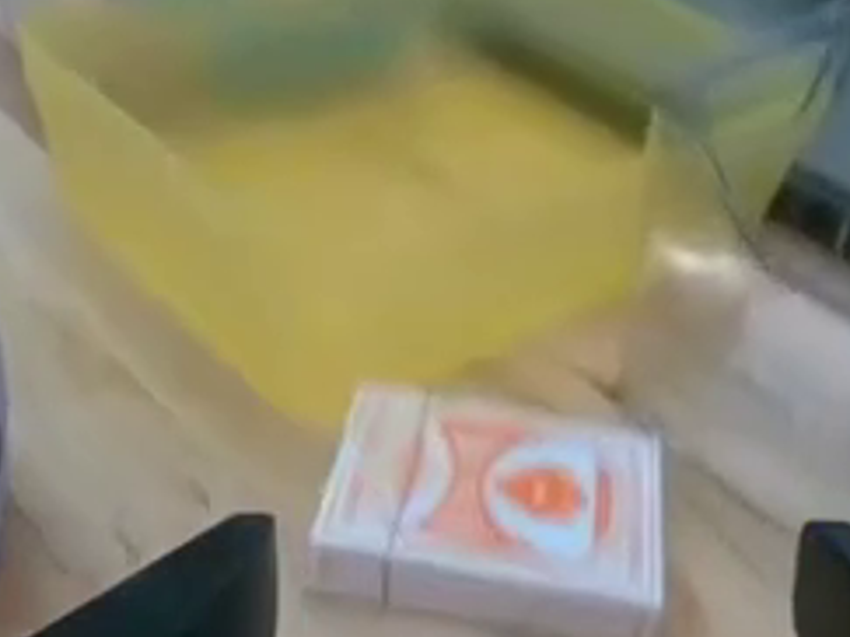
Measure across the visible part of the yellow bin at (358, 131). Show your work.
Actual span ≈ 26.8 cm
Opposite edges: (90, 229), (815, 114)
Span in pixels = √((815 - 90)² + (229 - 114)²) = 734 px
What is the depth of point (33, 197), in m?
0.432
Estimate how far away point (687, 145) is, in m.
0.370
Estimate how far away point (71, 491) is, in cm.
31.9
